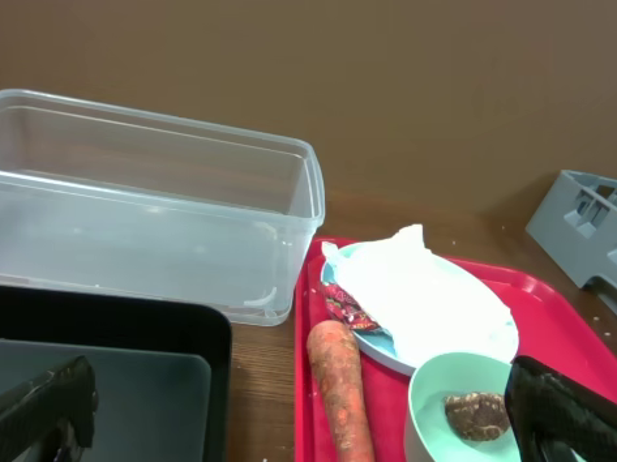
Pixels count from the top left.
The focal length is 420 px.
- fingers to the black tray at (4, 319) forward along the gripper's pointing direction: 15.6 centimeters
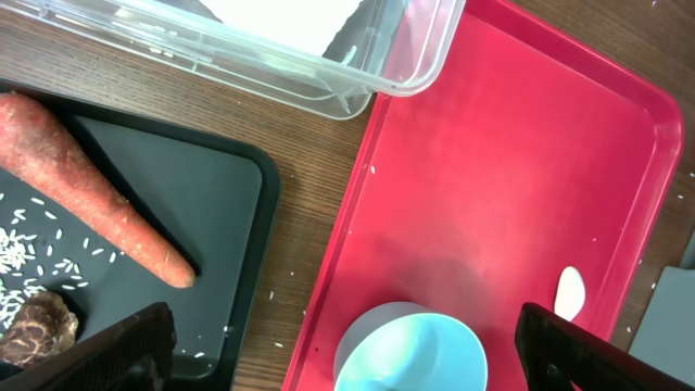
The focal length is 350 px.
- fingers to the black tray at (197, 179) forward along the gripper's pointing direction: 15.0 centimeters
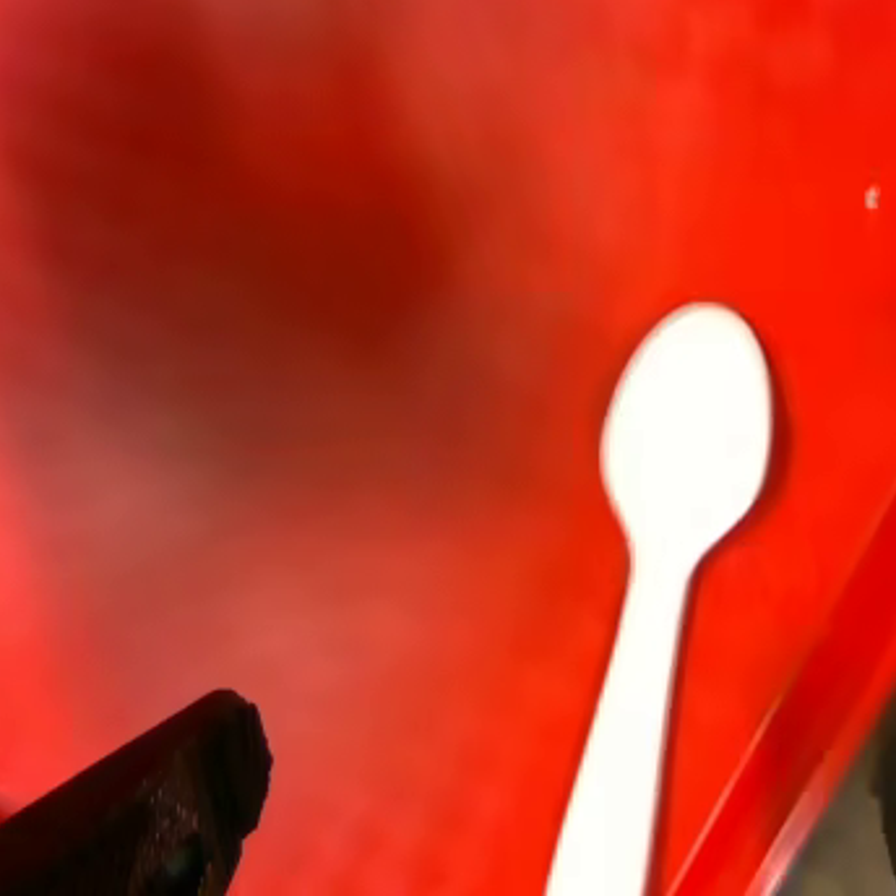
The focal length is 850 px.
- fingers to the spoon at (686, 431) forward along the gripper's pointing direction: 8.6 centimeters
